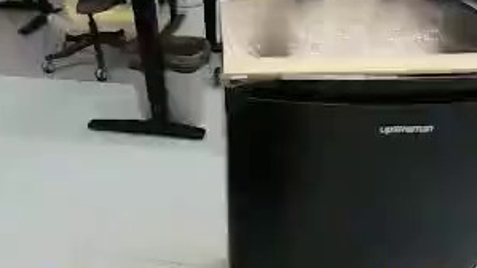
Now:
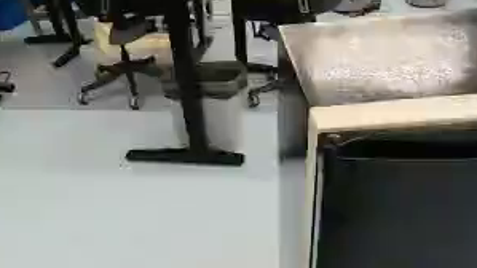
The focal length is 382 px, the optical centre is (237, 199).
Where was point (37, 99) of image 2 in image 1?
[0, 65]
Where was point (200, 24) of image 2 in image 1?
[172, 1]
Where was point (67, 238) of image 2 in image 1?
[24, 199]
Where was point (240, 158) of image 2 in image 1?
[201, 132]
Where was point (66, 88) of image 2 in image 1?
[30, 55]
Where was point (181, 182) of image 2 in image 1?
[141, 152]
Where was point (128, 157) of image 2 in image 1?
[90, 126]
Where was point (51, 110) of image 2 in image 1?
[14, 77]
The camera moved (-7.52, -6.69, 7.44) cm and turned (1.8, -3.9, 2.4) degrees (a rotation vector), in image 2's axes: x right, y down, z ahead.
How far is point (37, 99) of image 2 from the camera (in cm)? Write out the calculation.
In image 1: (0, 65)
Lens distortion: small
Without the rotation = (0, 65) rotated by (-1.8, 3.9, -2.4) degrees = (32, 92)
Disparity in y = 92 - 99 = -7 px, too small to triangulate
Estimated depth ~ 255.2 cm
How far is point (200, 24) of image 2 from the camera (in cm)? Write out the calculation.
In image 1: (172, 1)
Lens distortion: small
Without the rotation = (172, 1) rotated by (-1.8, 3.9, -2.4) degrees = (192, 20)
Disparity in x = 192 - 200 = -8 px, too small to triangulate
Estimated depth ~ 299.9 cm
